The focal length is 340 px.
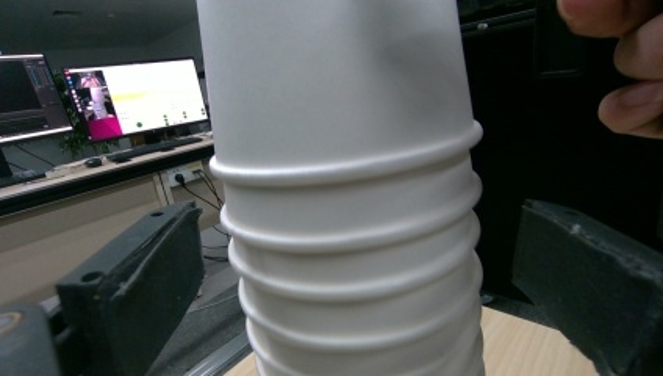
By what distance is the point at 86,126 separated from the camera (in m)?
1.585

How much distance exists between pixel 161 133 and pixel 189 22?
419.9 centimetres

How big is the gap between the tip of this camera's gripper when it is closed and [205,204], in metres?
1.601

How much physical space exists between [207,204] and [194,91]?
0.649 metres

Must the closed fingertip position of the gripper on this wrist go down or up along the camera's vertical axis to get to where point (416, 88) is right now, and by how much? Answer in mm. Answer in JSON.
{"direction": "up", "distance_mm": 29}

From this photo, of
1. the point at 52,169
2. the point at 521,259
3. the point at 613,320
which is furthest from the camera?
the point at 52,169

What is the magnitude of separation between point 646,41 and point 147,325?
0.155 metres

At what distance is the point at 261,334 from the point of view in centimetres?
9.0

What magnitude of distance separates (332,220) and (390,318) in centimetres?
3.4

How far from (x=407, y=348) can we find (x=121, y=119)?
192.8cm

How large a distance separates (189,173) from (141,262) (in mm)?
1581

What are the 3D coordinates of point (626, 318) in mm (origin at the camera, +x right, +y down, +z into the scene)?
(54, 24, 62)

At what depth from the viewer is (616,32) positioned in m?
0.109

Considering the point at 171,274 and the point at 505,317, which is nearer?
the point at 171,274

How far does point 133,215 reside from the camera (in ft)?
4.503

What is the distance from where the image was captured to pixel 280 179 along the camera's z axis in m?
0.070

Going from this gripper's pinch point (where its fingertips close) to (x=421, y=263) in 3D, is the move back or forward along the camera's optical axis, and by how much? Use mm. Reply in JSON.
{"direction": "back", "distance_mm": 39}

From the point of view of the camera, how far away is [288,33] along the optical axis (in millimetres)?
72

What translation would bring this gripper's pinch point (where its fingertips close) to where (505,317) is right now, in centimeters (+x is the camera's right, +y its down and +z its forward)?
(21.1, 15.5, 31.3)

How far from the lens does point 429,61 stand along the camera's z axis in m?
0.078

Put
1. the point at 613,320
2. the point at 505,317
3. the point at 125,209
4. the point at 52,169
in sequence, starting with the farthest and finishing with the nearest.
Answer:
the point at 52,169 → the point at 125,209 → the point at 505,317 → the point at 613,320

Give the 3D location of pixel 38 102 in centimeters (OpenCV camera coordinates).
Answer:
(-128.4, -37.4, 147.2)

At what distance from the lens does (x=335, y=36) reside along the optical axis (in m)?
0.071

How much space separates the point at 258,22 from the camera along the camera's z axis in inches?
2.93

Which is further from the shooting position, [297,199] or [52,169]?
[52,169]

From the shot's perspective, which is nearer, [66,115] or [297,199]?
[297,199]

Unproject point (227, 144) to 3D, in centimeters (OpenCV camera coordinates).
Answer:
(-2.4, -1.0, 7.8)
